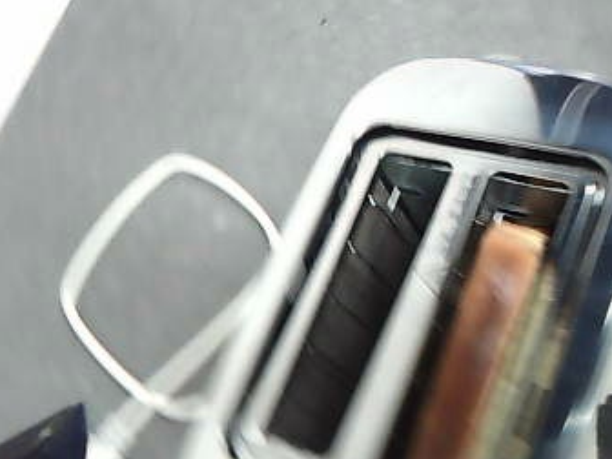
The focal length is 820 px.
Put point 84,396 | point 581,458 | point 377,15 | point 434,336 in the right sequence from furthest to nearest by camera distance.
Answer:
1. point 377,15
2. point 84,396
3. point 434,336
4. point 581,458

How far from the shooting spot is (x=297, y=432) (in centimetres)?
35.4

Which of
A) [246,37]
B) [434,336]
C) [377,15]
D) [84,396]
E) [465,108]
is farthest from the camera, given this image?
[246,37]

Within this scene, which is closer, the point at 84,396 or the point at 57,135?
the point at 84,396

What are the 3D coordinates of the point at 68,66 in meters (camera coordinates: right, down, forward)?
(-0.217, -0.149, 0.778)

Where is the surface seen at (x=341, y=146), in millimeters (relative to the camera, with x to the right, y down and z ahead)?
(17, -39, 392)

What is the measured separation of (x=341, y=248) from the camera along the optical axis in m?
0.37

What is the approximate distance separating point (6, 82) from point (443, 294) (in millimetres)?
574

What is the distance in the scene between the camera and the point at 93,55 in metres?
0.77

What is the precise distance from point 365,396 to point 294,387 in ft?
0.12

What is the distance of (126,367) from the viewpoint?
611 mm

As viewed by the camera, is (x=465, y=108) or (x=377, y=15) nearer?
(x=465, y=108)

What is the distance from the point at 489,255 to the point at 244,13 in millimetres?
446

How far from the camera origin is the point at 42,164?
0.74m

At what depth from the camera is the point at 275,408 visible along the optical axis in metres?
0.35

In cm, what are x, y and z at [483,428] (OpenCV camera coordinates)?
(6.6, 7.4, 30.2)

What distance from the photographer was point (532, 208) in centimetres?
34.7

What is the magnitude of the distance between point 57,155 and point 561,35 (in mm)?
431

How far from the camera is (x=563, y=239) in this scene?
0.33 metres

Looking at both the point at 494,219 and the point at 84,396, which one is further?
the point at 84,396

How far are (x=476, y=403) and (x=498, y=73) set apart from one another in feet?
0.50

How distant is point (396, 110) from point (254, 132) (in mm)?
283

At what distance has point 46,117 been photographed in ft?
2.50
